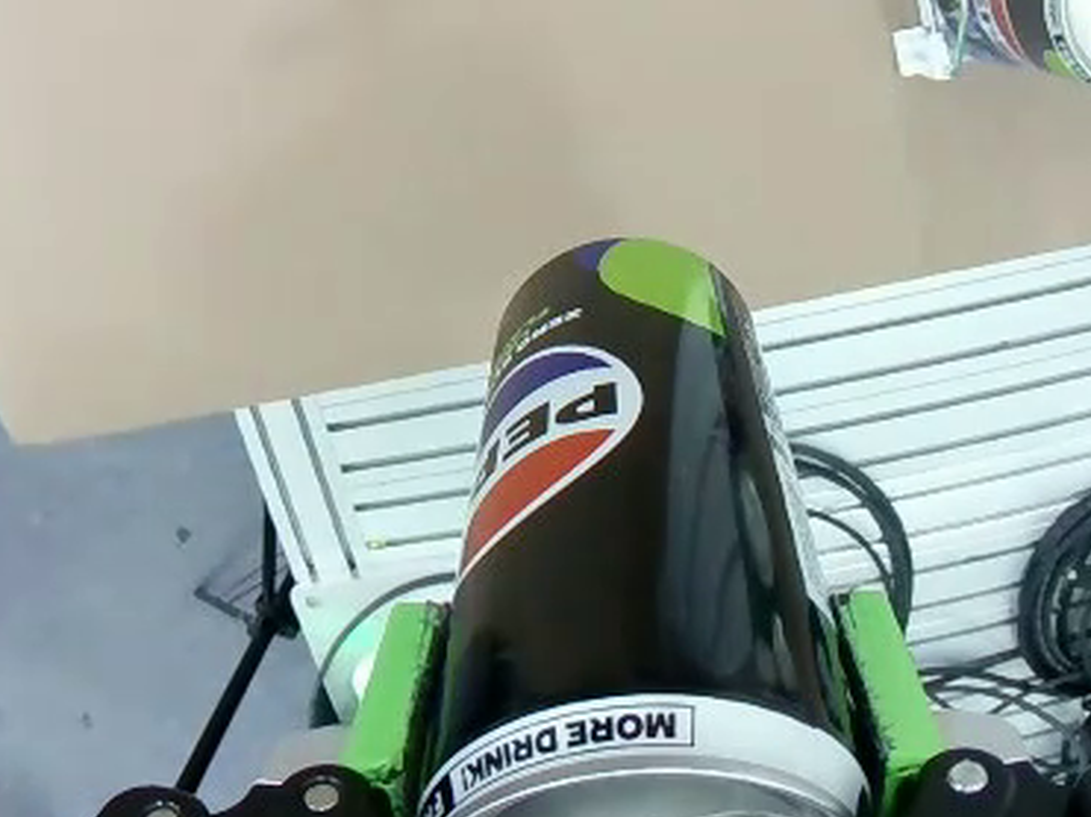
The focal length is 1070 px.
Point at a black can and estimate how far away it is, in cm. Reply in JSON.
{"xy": [645, 712], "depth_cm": 10.1}
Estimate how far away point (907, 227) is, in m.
0.442
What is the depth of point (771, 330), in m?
0.613
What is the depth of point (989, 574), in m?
0.655
